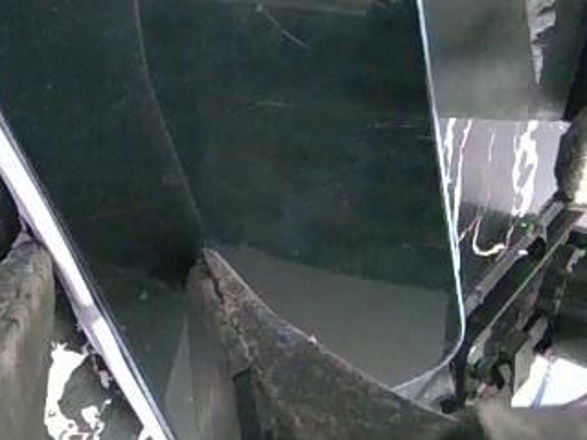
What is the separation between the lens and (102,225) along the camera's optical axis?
0.454 ft

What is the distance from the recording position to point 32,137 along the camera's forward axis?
0.123 m

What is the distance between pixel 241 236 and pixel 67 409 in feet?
0.172

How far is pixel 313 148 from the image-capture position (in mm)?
165

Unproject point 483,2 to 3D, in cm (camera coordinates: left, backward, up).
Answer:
(-4.0, -18.2, 4.7)

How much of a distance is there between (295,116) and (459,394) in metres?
0.249

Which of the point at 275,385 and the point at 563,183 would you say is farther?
the point at 563,183

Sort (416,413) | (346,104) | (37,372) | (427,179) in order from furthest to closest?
(427,179)
(346,104)
(37,372)
(416,413)

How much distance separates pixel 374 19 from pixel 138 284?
70mm

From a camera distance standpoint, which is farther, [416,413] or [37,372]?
[37,372]

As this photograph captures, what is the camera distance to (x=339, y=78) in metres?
0.162

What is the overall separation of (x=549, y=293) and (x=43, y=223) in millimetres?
322

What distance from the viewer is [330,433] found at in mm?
71

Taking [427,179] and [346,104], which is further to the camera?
[427,179]

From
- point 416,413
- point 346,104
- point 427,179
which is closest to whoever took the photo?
point 416,413

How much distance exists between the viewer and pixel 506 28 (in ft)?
0.623

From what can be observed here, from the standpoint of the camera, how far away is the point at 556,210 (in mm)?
429

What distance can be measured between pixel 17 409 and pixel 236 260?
7.5cm

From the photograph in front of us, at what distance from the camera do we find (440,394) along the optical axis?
0.365m

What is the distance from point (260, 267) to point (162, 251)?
25 mm

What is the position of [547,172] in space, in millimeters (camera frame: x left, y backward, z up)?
(-111, -388, 22)

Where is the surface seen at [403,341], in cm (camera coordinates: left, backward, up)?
(-2.6, -20.7, -3.0)

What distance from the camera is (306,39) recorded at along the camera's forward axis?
6.06 inches
